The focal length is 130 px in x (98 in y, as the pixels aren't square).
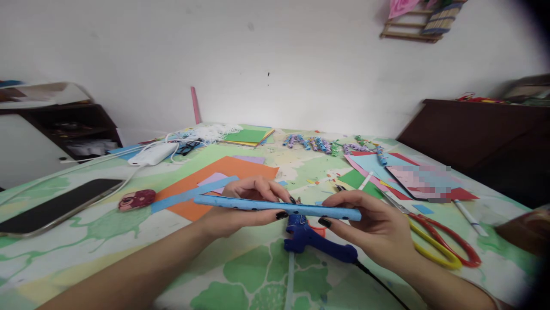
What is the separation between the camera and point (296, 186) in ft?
1.19

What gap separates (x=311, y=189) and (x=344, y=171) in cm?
16.9

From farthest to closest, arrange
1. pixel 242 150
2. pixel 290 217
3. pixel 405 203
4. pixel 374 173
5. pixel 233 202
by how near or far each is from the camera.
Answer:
1. pixel 242 150
2. pixel 374 173
3. pixel 405 203
4. pixel 290 217
5. pixel 233 202

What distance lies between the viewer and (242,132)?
0.70 metres

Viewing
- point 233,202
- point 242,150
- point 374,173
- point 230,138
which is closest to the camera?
point 233,202

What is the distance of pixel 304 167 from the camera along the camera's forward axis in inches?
17.48

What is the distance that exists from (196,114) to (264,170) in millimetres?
760

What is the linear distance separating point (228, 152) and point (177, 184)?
0.21 metres

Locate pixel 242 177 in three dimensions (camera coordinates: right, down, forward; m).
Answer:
(-0.098, 0.081, 0.382)

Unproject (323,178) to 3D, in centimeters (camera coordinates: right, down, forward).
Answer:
(13.8, 9.0, 39.8)

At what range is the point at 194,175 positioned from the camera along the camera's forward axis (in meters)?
0.38

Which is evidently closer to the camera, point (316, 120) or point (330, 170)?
point (330, 170)

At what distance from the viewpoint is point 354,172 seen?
439 millimetres

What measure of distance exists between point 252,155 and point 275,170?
13.9 centimetres

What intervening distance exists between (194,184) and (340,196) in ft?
1.12

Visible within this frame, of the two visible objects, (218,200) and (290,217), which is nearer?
(218,200)

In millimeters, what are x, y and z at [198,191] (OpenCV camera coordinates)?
(-186, 113, 319)

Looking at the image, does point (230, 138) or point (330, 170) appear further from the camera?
point (230, 138)

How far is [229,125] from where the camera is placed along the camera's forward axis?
2.323 feet

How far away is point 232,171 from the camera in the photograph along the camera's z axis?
0.40 meters

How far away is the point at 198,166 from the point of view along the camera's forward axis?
1.360ft

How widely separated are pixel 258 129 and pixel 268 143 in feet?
0.70

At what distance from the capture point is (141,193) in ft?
0.92
